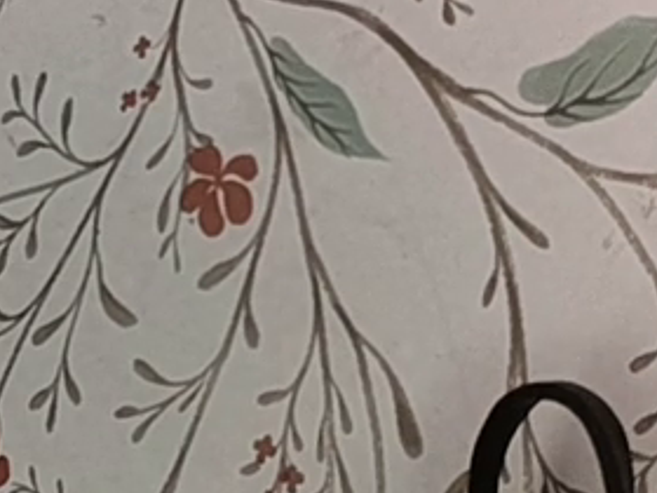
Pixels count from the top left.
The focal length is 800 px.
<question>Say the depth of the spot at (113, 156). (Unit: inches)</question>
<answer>5.5</answer>
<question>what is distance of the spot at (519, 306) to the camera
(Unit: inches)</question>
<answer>4.2</answer>
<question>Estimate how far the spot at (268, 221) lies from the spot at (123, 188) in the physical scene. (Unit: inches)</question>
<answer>1.2</answer>
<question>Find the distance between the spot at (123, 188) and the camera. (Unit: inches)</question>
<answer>5.4</answer>
